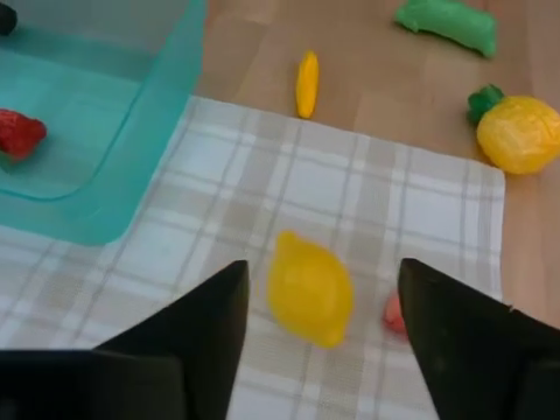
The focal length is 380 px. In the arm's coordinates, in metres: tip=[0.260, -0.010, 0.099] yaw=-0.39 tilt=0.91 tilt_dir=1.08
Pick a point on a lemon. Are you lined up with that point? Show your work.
Lemon: pixel (309, 287)
Where the gripper would land, going straight down: (276, 355)
Error right in the image ≈ 0.012 m
Error up in the image ≈ 0.023 m
Image right, in the arm's axes = (cos(yaw), sin(yaw)) = (cos(-0.39), sin(-0.39)) = (0.925, -0.380)
Image up, in the arm's axes = (-sin(yaw), cos(yaw)) = (0.380, 0.925)
Move = error right × image right + error up × image up = 0.012 × (0.925, -0.380) + 0.023 × (0.380, 0.925) = (0.020, 0.017) m
New position = tip + move = (0.260, -0.010) + (0.020, 0.017) = (0.280, 0.007) m
Distance to move = √(0.020² + 0.017²) = 0.026 m
Lined up (within 0.02 m)? 0.026 ≥ 0.02, so no
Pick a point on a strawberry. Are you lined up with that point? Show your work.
Strawberry: pixel (6, 134)
Where the gripper would land, going straight down: (276, 355)
Error right in the image ≈ -0.160 m
Error up in the image ≈ 0.111 m
Image right, in the arm's axes = (cos(yaw), sin(yaw)) = (cos(-0.39), sin(-0.39)) = (0.925, -0.380)
Image up, in the arm's axes = (-sin(yaw), cos(yaw)) = (0.380, 0.925)
Move = error right × image right + error up × image up = -0.160 × (0.925, -0.380) + 0.111 × (0.380, 0.925) = (-0.106, 0.163) m
New position = tip + move = (0.260, -0.010) + (-0.106, 0.163) = (0.154, 0.153) m
Distance to move = √((-0.106)² + 0.163²) = 0.194 m
Lined up (within 0.02 m)? 0.194 ≥ 0.02, so no
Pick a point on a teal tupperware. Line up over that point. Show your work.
Teal tupperware: pixel (92, 69)
Where the gripper would land, going straight down: (276, 355)
Error right in the image ≈ -0.141 m
Error up in the image ≈ 0.201 m
Image right, in the arm's axes = (cos(yaw), sin(yaw)) = (cos(-0.39), sin(-0.39)) = (0.925, -0.380)
Image up, in the arm's axes = (-sin(yaw), cos(yaw)) = (0.380, 0.925)
Move = error right × image right + error up × image up = -0.141 × (0.925, -0.380) + 0.201 × (0.380, 0.925) = (-0.054, 0.240) m
New position = tip + move = (0.260, -0.010) + (-0.054, 0.240) = (0.206, 0.230) m
Distance to move = √((-0.054)² + 0.240²) = 0.246 m
Lined up before the move (within 0.02 m)? 0.246 ≥ 0.02, so no
